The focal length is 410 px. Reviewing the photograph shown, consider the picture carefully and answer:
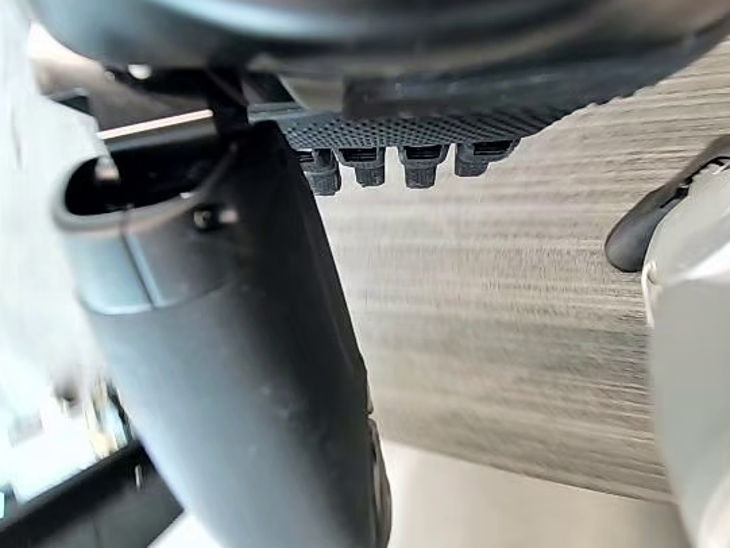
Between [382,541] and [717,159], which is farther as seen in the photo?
[717,159]

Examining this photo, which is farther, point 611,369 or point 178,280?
point 611,369

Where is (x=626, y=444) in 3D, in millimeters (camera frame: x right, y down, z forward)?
(384, 250, 596)

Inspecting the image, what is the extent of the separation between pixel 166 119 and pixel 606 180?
0.604 meters

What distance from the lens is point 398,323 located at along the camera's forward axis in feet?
2.376

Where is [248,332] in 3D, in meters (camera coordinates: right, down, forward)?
(-0.016, 0.008, 0.058)

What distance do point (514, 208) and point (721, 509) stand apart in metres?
0.455

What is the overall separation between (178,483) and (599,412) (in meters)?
0.678

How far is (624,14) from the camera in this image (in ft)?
0.157

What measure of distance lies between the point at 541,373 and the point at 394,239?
31.4 centimetres

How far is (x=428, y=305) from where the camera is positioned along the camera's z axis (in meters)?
0.693

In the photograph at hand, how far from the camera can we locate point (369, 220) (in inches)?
27.96

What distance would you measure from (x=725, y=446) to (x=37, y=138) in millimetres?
1434

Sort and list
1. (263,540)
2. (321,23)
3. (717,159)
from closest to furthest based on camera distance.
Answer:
(321,23), (263,540), (717,159)

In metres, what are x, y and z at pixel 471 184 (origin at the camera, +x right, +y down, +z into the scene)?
(0.163, -0.137, 0.616)

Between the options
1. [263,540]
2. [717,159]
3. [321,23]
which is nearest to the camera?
[321,23]

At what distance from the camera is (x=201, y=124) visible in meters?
0.056

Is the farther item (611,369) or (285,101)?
(611,369)

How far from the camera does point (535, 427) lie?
0.651 meters

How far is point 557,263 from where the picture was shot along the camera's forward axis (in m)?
0.586

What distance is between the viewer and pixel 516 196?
1.942ft

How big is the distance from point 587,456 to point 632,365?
164 millimetres

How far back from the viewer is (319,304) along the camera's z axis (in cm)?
6.5
